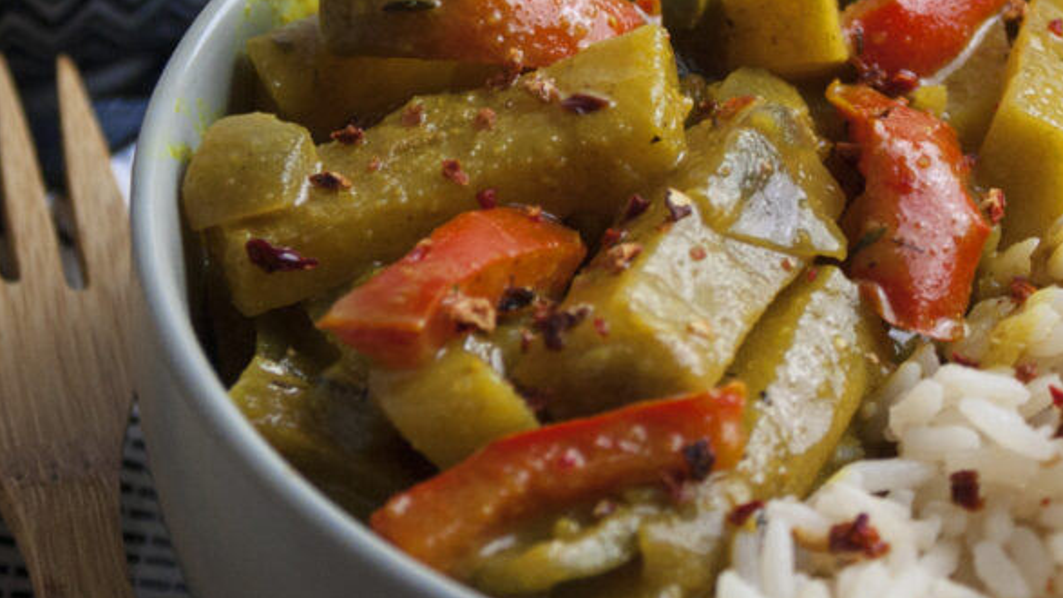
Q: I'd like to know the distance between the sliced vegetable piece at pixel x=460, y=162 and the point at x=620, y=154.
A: Roughly 0.7 in.
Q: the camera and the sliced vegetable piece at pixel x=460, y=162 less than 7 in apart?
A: No.
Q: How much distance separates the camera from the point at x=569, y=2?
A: Roughly 12.9 in.
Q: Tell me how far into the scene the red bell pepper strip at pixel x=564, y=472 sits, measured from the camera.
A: Roughly 11.4 in.
